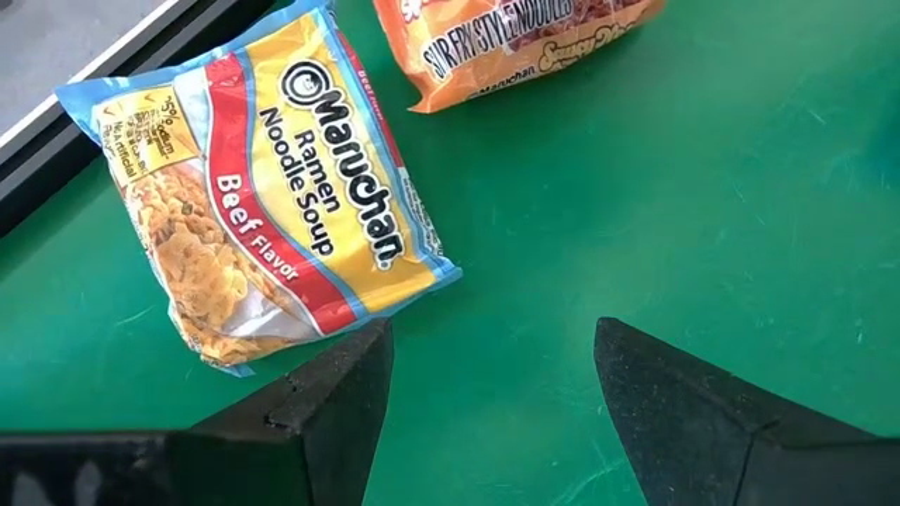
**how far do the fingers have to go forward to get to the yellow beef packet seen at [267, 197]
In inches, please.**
Projected onto the approach axis, the distance from the fingertips to the yellow beef packet seen at [267, 197] comes to 3.4 in.

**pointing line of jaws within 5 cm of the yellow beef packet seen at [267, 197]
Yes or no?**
No.

